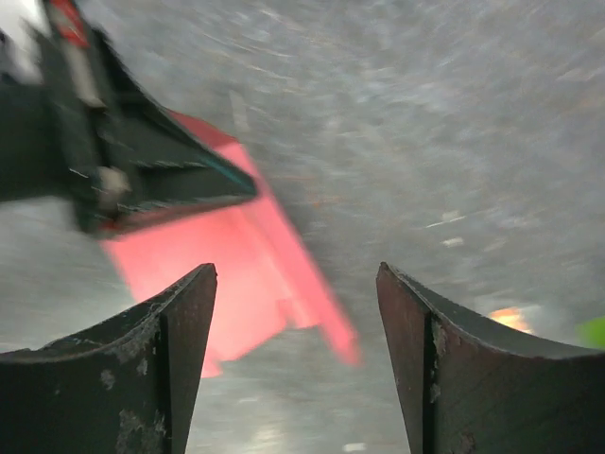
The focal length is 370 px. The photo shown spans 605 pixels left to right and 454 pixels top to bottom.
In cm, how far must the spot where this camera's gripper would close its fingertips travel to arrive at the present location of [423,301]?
6.0

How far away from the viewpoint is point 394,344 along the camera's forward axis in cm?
12.5

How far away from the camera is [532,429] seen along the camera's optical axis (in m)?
0.057

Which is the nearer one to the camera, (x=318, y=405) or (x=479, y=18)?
(x=318, y=405)

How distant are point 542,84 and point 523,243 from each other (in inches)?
6.68

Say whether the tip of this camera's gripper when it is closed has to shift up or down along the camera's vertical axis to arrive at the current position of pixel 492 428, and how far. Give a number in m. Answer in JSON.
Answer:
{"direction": "down", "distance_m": 0.018}

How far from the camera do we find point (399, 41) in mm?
377

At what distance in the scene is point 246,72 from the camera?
1.191 feet

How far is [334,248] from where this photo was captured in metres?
0.340

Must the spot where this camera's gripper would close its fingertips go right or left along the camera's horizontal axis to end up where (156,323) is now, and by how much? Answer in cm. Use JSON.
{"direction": "left", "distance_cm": 3.3}

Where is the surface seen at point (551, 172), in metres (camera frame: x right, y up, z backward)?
(0.249, 0.055, -0.363)

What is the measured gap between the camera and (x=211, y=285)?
0.142 meters

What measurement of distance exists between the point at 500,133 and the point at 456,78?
71mm

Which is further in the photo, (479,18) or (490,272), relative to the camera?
(479,18)

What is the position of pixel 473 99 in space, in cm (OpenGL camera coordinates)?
(17.4, 12.9, -37.1)

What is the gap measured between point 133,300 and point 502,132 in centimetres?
38.6

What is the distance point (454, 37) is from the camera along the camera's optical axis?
0.381 meters

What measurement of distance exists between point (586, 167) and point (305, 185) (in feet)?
0.928

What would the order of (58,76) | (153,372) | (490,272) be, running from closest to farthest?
1. (153,372)
2. (58,76)
3. (490,272)

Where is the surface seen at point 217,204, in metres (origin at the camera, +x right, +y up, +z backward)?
(-0.047, 0.013, -0.209)

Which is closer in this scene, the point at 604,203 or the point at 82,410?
the point at 82,410

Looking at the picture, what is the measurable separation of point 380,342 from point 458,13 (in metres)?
0.347

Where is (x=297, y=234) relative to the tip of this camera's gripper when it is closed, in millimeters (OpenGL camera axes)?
(-1, 12, -191)

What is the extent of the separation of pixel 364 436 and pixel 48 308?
296mm

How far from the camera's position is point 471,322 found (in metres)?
0.087

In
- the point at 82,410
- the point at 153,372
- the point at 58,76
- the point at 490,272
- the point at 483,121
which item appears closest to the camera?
the point at 82,410

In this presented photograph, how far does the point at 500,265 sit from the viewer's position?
346 millimetres
